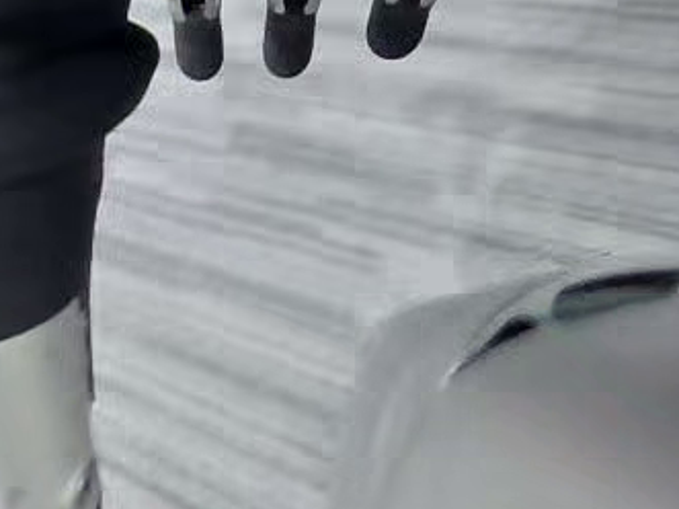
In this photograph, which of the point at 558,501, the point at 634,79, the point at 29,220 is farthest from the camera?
the point at 634,79

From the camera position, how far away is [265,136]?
63.9cm

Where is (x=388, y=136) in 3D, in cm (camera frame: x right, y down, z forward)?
(4.6, -11.5, 61.0)

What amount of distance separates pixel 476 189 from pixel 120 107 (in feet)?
1.81

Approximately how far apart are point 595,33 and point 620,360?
1.489 ft

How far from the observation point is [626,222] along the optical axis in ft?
1.83

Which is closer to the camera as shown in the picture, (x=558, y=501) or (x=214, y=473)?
(x=558, y=501)

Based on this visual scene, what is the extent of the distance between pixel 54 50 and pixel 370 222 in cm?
56.2

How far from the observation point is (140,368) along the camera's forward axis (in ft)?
2.08

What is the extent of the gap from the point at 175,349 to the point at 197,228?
0.13m

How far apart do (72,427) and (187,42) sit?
4.68 inches

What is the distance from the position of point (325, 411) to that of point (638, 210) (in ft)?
1.01

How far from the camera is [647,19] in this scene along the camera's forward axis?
0.57 meters

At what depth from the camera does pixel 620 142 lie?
56.5 cm

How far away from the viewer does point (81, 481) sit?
0.214 feet

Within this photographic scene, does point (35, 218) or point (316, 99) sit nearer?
point (35, 218)

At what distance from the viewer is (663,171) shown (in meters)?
0.56

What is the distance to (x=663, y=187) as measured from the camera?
1.818 feet

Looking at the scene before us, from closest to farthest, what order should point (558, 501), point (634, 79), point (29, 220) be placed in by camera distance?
1. point (29, 220)
2. point (558, 501)
3. point (634, 79)

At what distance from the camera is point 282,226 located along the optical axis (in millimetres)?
622

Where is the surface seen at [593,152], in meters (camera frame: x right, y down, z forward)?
(0.207, -0.088, 0.569)

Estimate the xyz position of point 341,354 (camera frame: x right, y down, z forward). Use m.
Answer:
(0.000, 0.089, 0.593)
